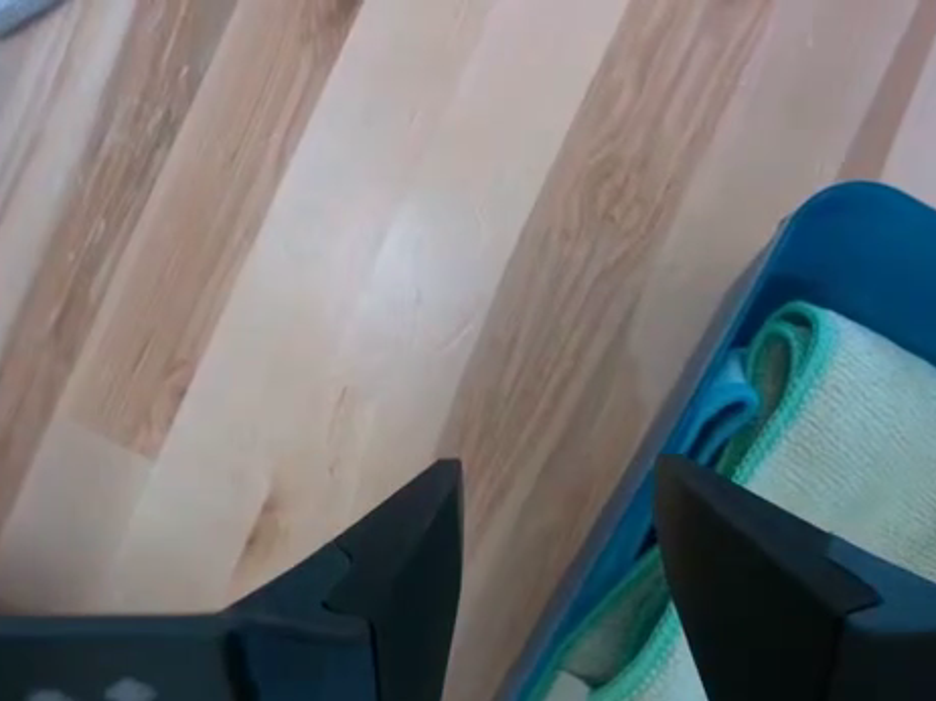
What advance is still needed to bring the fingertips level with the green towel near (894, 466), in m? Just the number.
0.057
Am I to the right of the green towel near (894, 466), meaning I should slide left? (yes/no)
No.
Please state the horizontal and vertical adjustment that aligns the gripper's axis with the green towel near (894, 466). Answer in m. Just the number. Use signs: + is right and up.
[0.095, -0.027]
